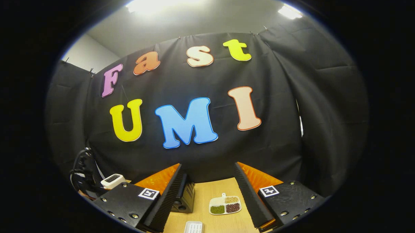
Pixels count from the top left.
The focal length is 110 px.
1. What is the distance between the spot at (131, 68) and the spot at (212, 88), measured point to point? Report lengths in mm.
Approximately 700 mm.
2. What's the camera depth reading for the spot at (212, 88)? Report lengths in mm.
I'd say 659 mm.
3. Work out how far the spot at (145, 57) is from the camera's viewpoint. Report lengths in mm.
663 mm or so.
4. What's the range from the camera to the spot at (157, 123)? Report lengths in mm.
Its depth is about 635 mm.
5. For this image, determine the depth of the spot at (201, 171). Report lengths in mm.
Looks like 624 mm.
6. what is distance of the spot at (298, 118) to the camera
Report lengths in mm.
The camera is 588 mm from the spot at (298, 118).
